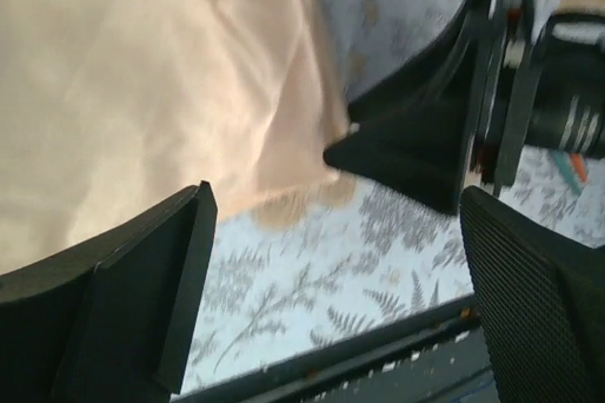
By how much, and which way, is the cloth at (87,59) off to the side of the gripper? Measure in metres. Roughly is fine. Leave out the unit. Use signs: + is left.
0.12
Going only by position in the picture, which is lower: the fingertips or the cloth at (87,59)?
the fingertips
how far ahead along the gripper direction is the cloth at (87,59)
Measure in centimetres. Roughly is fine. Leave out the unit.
10
